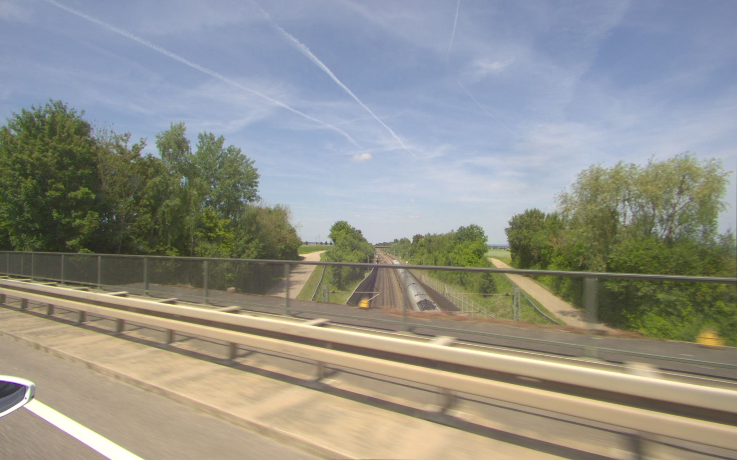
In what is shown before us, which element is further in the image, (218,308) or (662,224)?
(662,224)

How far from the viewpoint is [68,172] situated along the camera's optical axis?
18725 mm

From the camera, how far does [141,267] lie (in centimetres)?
956

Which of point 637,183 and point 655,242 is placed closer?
point 655,242

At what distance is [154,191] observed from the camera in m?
24.8

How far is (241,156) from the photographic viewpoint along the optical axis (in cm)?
4785

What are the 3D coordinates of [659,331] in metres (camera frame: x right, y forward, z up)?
(19.35, 25.08, -6.08)

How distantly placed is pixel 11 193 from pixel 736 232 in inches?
1535

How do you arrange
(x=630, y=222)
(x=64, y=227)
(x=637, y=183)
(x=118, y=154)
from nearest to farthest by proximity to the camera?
(x=64, y=227), (x=118, y=154), (x=637, y=183), (x=630, y=222)

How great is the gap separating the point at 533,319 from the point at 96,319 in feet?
109

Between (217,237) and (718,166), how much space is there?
43453 millimetres

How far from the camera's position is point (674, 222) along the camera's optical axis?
1119 inches

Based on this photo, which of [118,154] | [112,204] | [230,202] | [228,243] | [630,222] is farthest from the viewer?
[230,202]

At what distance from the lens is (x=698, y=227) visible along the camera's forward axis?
24.7 meters

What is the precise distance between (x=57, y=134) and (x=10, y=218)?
4811mm

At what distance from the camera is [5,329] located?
6.03 m

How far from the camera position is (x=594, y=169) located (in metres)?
28.9

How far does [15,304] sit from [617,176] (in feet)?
109

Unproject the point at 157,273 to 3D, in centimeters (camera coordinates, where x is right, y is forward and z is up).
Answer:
(-521, 928, -86)

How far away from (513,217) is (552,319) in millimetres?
33556

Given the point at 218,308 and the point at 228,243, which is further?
the point at 228,243

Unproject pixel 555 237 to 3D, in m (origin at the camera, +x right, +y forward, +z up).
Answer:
(22.85, 46.20, -0.09)

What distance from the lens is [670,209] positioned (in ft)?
93.9
